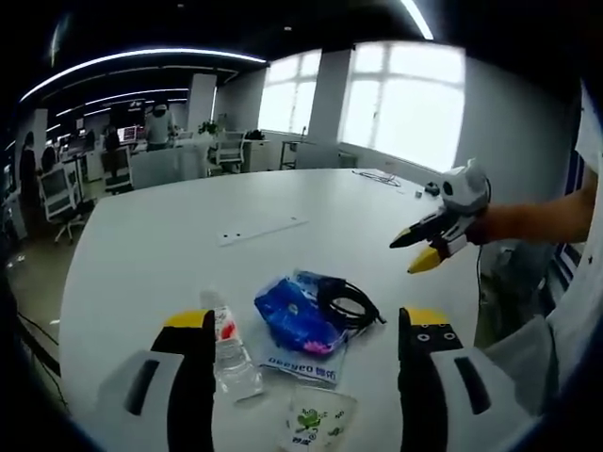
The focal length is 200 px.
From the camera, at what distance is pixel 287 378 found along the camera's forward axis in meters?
0.20

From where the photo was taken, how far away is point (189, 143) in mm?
2392

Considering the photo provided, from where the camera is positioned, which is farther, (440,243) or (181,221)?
(181,221)

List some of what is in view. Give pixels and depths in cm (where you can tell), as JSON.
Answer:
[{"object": "coiled black cable", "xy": [349, 299]}, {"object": "blue tissue pack", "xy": [294, 318], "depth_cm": 26.3}, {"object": "clear bottle", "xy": [229, 353]}, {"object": "white table", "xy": [170, 254], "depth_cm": 36.9}, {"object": "white packet", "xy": [316, 422]}]

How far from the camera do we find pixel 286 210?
0.68m

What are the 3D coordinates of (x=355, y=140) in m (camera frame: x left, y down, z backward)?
(-0.714, -1.212, -2.657)

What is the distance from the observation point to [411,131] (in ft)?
6.71

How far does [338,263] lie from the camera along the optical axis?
453 millimetres

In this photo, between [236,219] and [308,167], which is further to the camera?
[308,167]

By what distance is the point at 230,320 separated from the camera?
8.56 inches

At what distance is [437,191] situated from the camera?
1.41 m

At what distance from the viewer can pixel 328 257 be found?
0.47 meters

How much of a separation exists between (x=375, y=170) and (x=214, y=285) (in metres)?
1.95

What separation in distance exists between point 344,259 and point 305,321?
0.23m

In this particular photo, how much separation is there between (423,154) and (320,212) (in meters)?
2.07

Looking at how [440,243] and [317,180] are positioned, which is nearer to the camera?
[440,243]

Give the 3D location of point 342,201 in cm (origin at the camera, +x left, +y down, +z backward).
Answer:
(-15.6, -9.5, -85.0)

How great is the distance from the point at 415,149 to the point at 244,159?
2.73 metres
